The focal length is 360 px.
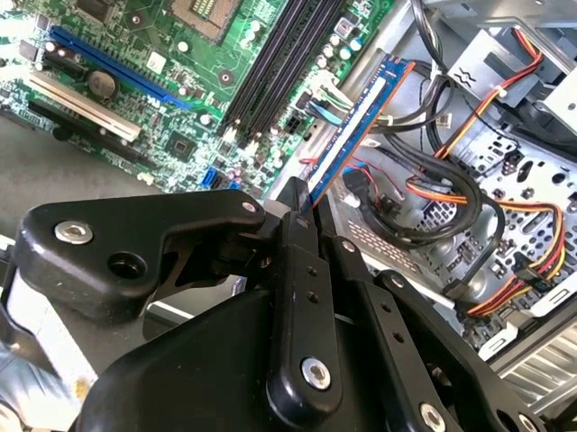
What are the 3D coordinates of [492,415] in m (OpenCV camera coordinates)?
(0.042, 0.041, 0.072)

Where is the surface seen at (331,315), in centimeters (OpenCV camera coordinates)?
(1.0, 2.3, 8.0)

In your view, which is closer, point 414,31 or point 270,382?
point 270,382

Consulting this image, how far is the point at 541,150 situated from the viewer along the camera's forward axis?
0.892 ft

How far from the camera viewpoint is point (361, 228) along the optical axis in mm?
252

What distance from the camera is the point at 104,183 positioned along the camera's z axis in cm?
29.4

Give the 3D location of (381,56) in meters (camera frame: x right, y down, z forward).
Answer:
(0.077, -0.130, 0.290)

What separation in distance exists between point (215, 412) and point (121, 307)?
0.085 feet

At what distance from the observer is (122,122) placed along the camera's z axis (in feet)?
0.949

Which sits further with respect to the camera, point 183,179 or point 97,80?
point 183,179

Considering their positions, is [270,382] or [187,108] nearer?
[270,382]

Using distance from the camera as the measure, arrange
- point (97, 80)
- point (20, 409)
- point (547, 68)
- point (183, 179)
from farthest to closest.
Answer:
point (20, 409) → point (183, 179) → point (97, 80) → point (547, 68)

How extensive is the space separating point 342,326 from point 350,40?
0.249m

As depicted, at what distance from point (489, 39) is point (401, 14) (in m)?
0.070

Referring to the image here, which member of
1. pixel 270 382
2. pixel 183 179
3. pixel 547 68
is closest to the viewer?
pixel 270 382

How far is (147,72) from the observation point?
0.281m

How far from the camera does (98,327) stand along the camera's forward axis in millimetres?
66

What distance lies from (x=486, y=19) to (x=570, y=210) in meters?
0.135

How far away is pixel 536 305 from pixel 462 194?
10.1 centimetres

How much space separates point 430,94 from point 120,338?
263mm

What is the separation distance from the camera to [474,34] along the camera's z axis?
25.3 cm

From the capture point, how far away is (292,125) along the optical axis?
29.2 cm

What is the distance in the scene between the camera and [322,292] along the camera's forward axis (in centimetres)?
8.6
